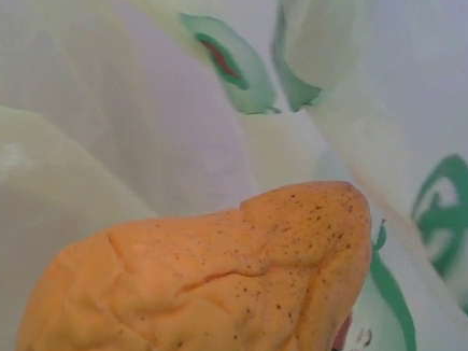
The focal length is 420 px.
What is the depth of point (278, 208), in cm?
8.9
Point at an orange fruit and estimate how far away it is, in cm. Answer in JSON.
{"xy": [192, 346], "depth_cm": 6.8}
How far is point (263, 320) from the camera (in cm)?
7.4
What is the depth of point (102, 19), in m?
0.236
